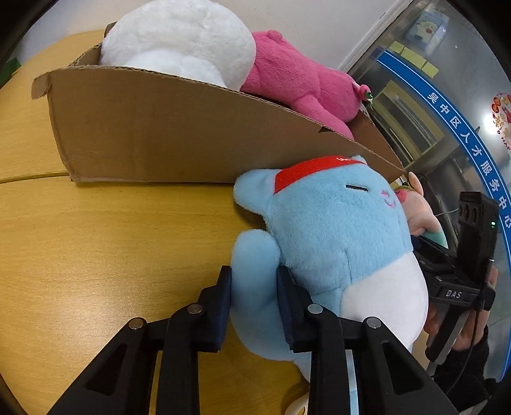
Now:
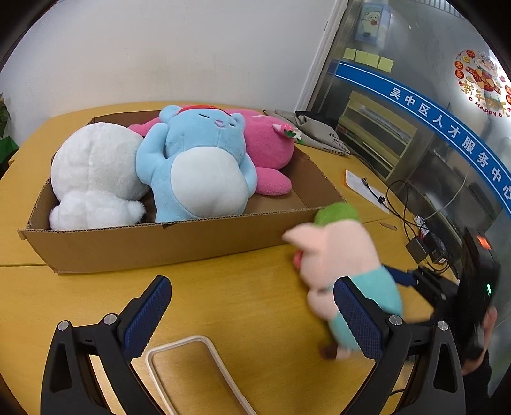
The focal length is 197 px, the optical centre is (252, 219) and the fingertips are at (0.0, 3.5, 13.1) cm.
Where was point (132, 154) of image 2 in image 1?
[253, 44]
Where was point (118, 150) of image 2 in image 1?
[242, 31]
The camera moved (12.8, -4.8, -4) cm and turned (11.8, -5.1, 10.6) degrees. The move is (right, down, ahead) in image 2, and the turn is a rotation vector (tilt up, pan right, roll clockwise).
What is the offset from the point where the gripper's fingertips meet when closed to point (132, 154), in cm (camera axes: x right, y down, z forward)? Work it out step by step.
Match in image 1: (253, 44)
Lens distortion: too large to triangulate
Depth ≈ 19.0 cm
Right of the camera ≈ -14.1 cm
Down from the camera ≈ -7.6 cm
Offset = (right, down, depth) - fingertips = (-14.1, -7.6, 19.0) - (0.0, 3.5, 13.1) = (-14.1, -11.1, 5.9) cm
Is that point where the fingertips would close? no
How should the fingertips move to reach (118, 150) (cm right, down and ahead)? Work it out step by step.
Match in image 1: (242, 31)
Lens distortion: too large to triangulate
Depth ≈ 17.5 cm
Right of the camera ≈ -15.2 cm
Down from the camera ≈ -7.8 cm
Offset = (right, down, depth) - fingertips = (-15.2, -7.8, 17.5) - (0.0, 3.5, 13.1) = (-15.2, -11.3, 4.4) cm
Is that point where the fingertips would close? no
